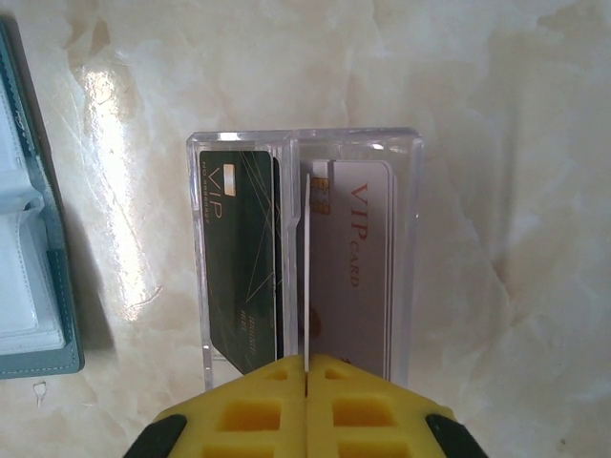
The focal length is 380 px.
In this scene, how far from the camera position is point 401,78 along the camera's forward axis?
0.147 meters

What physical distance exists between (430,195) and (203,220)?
3.72 inches

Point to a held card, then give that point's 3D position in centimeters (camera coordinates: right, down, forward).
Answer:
(307,268), at (0.1, 1.0, 11.0)

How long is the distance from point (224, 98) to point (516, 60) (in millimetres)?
115

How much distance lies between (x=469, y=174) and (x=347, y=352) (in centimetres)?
8.9

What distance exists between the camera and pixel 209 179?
146 mm

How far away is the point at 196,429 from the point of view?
60 mm

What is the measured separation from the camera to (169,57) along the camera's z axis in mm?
153

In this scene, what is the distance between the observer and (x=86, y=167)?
0.543ft

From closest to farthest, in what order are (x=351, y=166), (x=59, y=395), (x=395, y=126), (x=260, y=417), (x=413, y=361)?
(x=260, y=417) < (x=351, y=166) < (x=395, y=126) < (x=413, y=361) < (x=59, y=395)

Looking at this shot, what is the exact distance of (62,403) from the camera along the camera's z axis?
0.195 metres

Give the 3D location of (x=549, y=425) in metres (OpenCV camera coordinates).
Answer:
(0.115, 0.090, 0.175)

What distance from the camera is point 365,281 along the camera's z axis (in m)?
0.109

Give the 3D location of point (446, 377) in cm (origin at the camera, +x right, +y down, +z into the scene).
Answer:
(6.5, 6.7, 17.4)

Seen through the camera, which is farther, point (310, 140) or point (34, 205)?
point (34, 205)

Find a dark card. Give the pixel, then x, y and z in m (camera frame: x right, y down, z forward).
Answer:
(241, 259), at (-0.023, 0.009, 0.133)

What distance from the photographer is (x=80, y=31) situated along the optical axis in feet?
0.502

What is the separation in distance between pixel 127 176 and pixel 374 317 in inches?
4.87

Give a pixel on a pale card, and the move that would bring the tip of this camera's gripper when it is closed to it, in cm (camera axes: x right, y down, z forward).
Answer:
[358, 259], offset (1.5, -2.8, 1.6)

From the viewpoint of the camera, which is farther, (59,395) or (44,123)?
(59,395)
